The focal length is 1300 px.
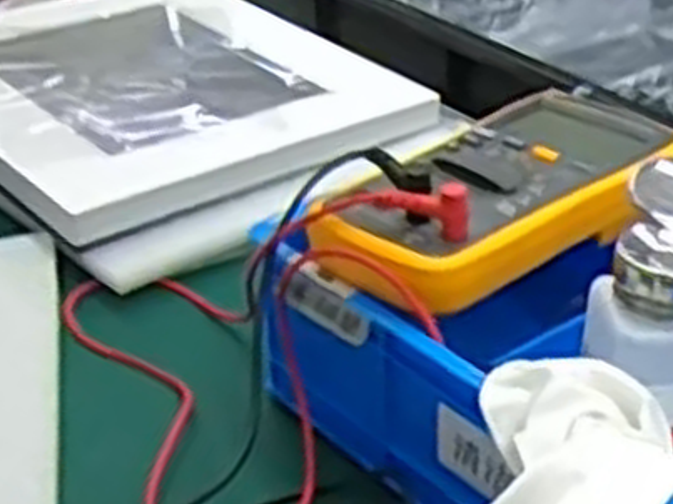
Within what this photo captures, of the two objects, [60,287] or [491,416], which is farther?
[60,287]

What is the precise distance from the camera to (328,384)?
0.558 m

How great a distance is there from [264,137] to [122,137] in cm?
8.2

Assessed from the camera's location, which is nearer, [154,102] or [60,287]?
[60,287]

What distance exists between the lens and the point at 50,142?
2.463ft

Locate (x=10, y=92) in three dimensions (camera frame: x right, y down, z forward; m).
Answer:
(-0.196, -0.097, 0.801)

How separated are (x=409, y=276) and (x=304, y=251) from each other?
0.060m

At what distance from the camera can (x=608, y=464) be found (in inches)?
16.62

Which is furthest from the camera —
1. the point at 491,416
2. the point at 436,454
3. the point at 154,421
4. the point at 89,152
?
the point at 89,152

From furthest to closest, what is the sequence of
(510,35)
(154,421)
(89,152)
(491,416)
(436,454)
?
(510,35) > (89,152) > (154,421) > (436,454) > (491,416)

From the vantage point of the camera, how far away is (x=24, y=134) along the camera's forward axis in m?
0.763

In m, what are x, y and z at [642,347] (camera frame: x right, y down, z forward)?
(0.109, 0.034, 0.459)

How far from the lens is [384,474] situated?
54.8cm

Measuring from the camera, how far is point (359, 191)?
544 mm

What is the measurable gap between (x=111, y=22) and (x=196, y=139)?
7.97 inches

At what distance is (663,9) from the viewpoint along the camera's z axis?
2.824 feet

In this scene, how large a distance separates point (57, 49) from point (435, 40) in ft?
0.819

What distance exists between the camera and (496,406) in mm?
447

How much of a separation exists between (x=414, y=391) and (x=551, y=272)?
0.080 metres

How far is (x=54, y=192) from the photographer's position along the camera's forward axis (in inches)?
26.90

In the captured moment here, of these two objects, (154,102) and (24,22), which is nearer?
(154,102)

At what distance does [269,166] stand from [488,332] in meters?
0.253

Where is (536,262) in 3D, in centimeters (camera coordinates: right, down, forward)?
(8.3, 0.5, 53.4)
